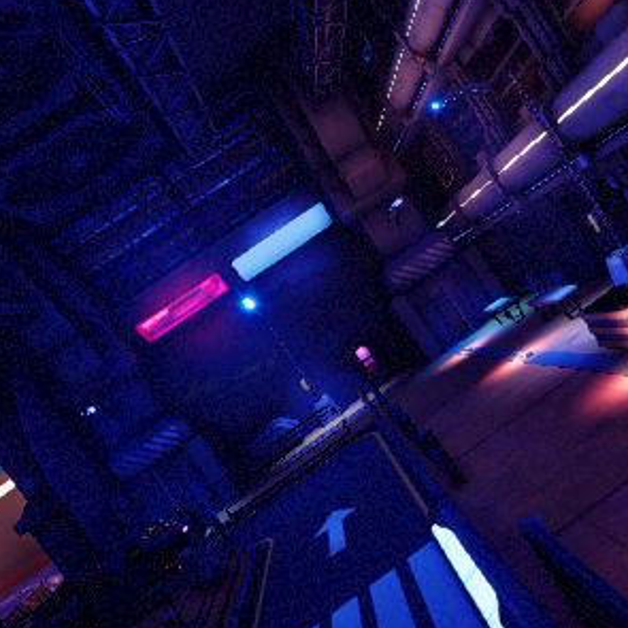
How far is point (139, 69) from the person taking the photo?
51.6 ft

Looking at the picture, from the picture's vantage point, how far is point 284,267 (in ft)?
98.2

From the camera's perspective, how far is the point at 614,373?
35.8 feet

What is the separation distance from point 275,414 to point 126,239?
30.6ft

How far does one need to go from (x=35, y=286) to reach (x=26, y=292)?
0.36 metres

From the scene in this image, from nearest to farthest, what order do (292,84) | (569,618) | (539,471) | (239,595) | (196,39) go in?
(569,618) < (539,471) < (239,595) < (196,39) < (292,84)

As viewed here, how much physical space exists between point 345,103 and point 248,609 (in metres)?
18.5

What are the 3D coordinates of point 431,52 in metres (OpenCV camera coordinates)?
(3.49, -7.51, 19.79)

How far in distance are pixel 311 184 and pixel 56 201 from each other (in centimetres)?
1012

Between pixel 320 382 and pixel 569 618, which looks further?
pixel 320 382

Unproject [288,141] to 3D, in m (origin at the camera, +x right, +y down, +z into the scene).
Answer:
(-0.85, -6.91, 28.30)

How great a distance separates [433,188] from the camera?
1172 inches

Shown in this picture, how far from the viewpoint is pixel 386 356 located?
29.8 metres

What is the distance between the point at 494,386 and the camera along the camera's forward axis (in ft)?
51.2

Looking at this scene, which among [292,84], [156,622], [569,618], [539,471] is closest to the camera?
[569,618]

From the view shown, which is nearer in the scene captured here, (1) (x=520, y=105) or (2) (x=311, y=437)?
(1) (x=520, y=105)

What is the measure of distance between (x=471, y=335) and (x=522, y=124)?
9087mm

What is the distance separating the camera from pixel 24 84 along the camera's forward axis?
1671 centimetres

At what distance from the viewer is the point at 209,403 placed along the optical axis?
29732 millimetres

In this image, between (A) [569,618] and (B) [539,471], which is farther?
(B) [539,471]

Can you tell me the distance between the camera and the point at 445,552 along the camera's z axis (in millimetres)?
9216

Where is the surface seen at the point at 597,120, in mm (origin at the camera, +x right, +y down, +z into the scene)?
(5766, -3891, 13381)

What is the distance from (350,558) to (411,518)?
1.32 m
